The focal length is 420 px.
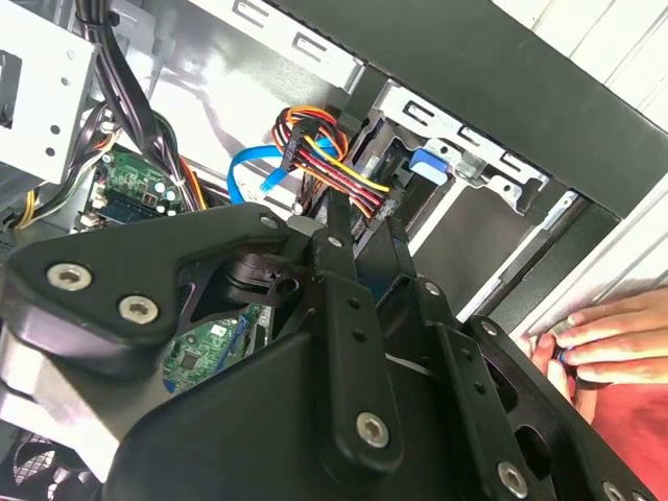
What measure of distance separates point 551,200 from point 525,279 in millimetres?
39

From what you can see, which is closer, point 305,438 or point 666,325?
point 305,438

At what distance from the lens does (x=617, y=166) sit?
0.168m

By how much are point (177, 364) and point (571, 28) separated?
456mm

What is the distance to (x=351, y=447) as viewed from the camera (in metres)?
0.061

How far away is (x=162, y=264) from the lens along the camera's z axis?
0.081m

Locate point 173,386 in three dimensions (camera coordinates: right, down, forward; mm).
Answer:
(-171, 150, 444)

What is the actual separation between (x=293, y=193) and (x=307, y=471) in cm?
30.2

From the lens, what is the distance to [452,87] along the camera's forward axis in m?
0.149

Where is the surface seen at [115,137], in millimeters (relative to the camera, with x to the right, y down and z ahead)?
(-156, -79, 295)

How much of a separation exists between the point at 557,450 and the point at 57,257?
0.354 ft

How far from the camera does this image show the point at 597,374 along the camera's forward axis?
404 millimetres

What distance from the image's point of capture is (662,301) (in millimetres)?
390

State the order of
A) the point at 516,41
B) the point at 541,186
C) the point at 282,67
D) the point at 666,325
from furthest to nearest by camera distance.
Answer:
the point at 666,325, the point at 282,67, the point at 541,186, the point at 516,41

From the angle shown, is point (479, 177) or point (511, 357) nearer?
point (511, 357)

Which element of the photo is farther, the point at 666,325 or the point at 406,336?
the point at 666,325

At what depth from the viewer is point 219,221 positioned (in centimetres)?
10.4

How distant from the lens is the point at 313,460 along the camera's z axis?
0.064m

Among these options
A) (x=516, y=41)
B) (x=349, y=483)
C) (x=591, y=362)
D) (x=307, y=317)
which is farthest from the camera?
(x=591, y=362)

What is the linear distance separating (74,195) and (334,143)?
0.238 m

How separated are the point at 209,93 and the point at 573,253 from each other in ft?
0.873

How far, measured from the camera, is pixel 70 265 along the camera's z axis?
7.0 centimetres

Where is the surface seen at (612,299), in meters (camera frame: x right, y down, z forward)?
(0.298, 0.055, 0.435)
